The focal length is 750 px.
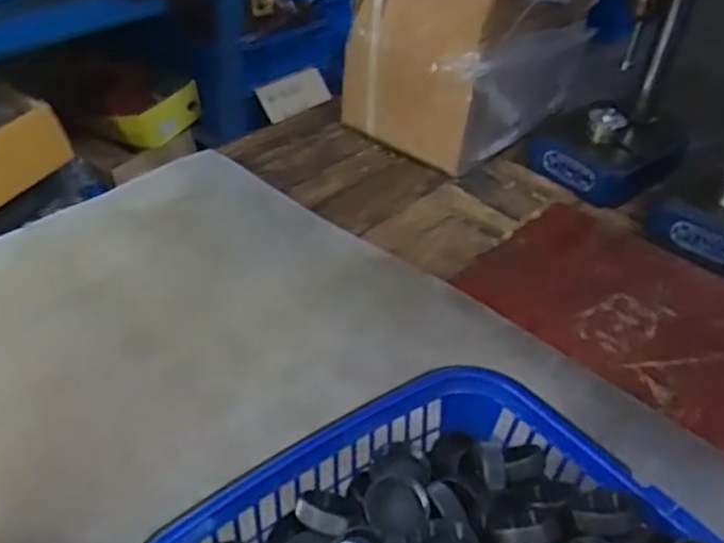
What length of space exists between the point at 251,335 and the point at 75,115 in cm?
105.9

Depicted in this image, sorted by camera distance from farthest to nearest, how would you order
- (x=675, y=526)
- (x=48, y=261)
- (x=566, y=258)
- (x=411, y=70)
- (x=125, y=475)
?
(x=411, y=70)
(x=566, y=258)
(x=48, y=261)
(x=125, y=475)
(x=675, y=526)

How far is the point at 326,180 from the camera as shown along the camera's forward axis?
0.792 metres

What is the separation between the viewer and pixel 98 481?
0.487 metres

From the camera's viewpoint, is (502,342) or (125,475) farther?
(502,342)

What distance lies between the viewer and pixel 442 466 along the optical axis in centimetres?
44.5

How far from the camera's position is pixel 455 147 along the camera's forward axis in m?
0.808

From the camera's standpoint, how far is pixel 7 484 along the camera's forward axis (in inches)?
18.73

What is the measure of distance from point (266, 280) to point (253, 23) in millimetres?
1069

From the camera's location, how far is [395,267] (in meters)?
0.664

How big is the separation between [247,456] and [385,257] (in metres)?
0.232

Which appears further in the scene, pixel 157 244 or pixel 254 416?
pixel 157 244

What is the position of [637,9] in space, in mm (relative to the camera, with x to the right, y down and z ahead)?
(271, -258, 735)

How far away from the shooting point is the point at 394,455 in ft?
1.464

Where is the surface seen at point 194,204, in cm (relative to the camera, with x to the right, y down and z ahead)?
(-15.5, -6.1, 68.5)

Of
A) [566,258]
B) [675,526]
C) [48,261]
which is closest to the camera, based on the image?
[675,526]

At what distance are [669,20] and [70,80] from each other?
108.5 cm

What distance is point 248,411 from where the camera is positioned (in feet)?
1.779

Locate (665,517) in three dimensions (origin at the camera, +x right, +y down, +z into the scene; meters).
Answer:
(0.157, 0.127, 0.401)

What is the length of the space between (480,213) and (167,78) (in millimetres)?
971

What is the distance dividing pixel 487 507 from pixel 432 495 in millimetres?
29

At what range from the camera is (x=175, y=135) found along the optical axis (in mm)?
1590

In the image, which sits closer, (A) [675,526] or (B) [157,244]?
(A) [675,526]
